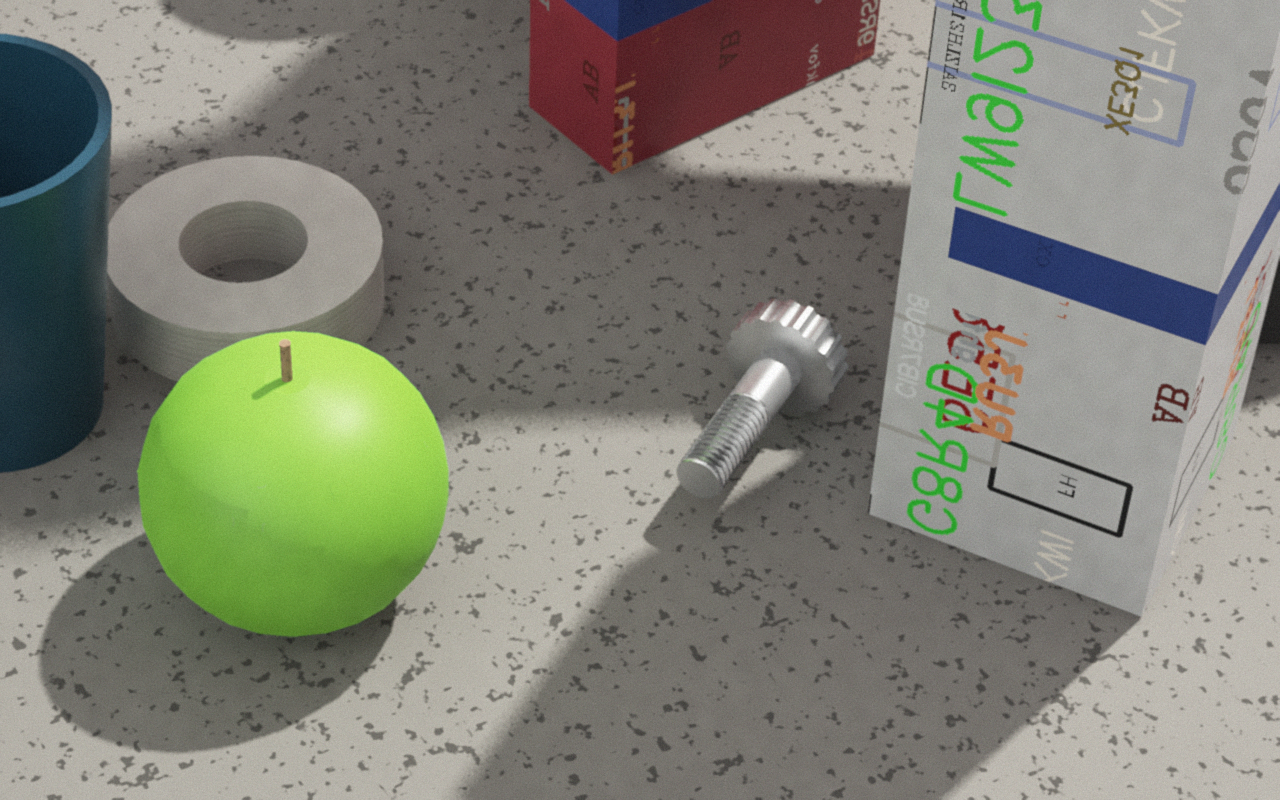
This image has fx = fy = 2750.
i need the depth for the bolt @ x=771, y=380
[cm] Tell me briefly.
65 cm, roughly.

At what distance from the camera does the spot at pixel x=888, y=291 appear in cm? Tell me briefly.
71 cm or so.

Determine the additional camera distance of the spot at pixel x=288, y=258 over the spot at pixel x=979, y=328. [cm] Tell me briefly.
Around 11 cm, I think.

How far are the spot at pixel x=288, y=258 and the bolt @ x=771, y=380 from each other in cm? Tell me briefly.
Looks like 14 cm.

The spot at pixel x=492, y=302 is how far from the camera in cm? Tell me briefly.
Depth: 70 cm.

